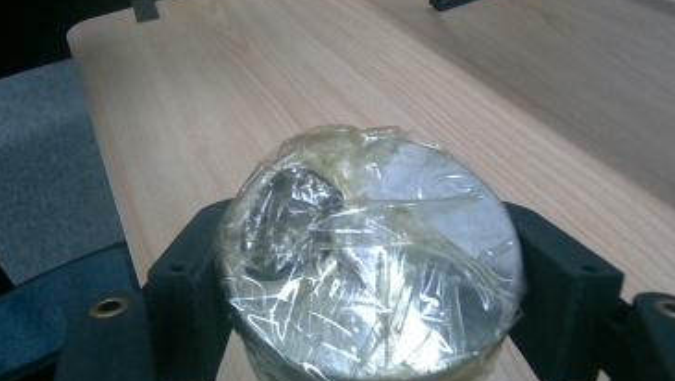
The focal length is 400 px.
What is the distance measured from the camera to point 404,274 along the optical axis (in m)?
0.076

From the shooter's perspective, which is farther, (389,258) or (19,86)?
(19,86)

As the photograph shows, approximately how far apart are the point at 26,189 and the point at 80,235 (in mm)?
290

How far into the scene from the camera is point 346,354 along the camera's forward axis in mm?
68

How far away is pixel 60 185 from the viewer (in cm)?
115.1

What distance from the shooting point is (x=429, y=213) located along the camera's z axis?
0.283 ft

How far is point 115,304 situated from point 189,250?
1.6 cm

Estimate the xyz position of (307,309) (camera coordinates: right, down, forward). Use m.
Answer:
(-0.005, 0.022, 0.074)

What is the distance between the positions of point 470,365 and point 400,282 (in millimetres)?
18

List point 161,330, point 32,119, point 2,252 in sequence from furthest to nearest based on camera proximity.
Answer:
point 32,119 > point 2,252 > point 161,330

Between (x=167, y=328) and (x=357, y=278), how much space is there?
0.035m

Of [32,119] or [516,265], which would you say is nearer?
[516,265]

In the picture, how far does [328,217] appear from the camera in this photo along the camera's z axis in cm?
8.4

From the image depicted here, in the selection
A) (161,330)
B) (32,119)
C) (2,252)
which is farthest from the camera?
(32,119)

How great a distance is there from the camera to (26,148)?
1.270 metres

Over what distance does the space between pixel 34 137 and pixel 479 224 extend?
1.614 metres

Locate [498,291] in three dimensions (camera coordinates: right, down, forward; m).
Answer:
(0.030, 0.019, 0.076)

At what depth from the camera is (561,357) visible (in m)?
0.077

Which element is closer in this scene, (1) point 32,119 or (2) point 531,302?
(2) point 531,302

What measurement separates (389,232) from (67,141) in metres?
1.506

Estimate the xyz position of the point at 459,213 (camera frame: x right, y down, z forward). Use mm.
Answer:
(26, 5, 87)

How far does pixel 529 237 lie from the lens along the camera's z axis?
3.32 inches

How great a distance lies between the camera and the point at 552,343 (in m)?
0.078
